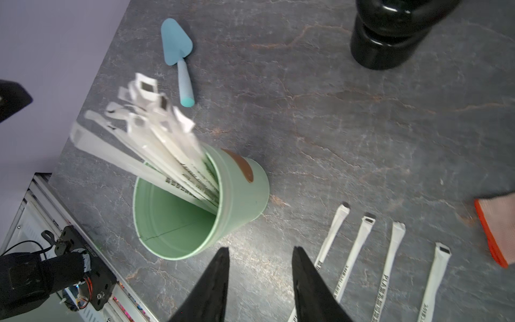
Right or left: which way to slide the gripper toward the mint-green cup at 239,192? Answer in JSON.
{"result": "left"}
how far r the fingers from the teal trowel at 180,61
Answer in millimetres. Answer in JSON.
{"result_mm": 408}
